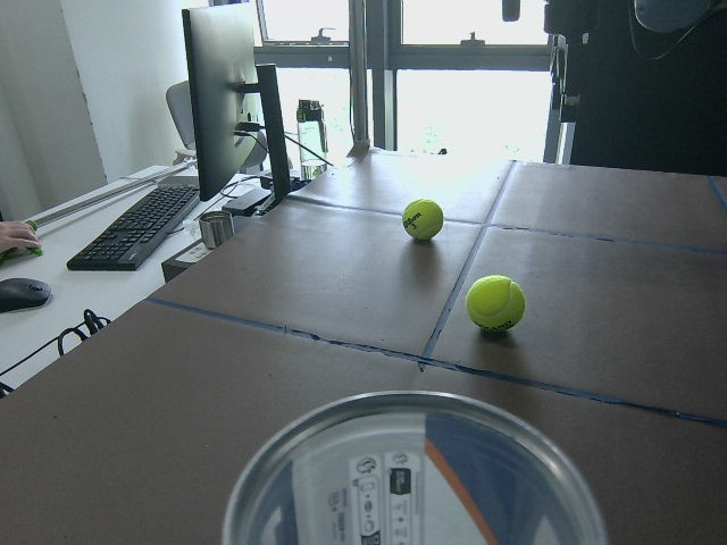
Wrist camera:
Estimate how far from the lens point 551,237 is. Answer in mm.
roughly 874 mm

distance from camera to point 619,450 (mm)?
roughly 471 mm

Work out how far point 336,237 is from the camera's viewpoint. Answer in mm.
roughly 895 mm

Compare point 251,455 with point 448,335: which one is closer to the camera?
point 251,455

